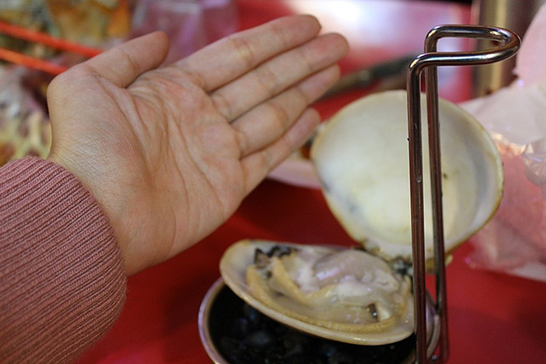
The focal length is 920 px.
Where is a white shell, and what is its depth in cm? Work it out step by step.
Pixel: (242, 290)
Opposite edges: (220, 262), (401, 339)
Size in the image = sqrt((401 - 220)^2 + (339 - 262)^2) = 197 px
Real size: about 8.6 cm
Depth = focal length * real size / size in the image = 920 * 8.6 / 197 = 40.2 cm
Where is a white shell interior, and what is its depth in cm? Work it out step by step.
Pixel: (385, 171)
Opposite edges: (311, 156), (501, 190)
Size in the image = sqrt((501 - 311)^2 + (190 - 156)^2) = 193 px
Real size: about 9.4 cm
Depth = focal length * real size / size in the image = 920 * 9.4 / 193 = 44.8 cm
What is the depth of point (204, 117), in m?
0.482
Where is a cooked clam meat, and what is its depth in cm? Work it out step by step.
Pixel: (330, 286)
Opposite edges: (246, 271), (405, 302)
Size in the image = sqrt((405 - 246)^2 + (302 - 271)^2) = 162 px
Real size: about 7.4 cm
Depth = focal length * real size / size in the image = 920 * 7.4 / 162 = 42.0 cm
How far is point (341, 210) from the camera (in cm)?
46.2
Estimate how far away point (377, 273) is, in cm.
42.7
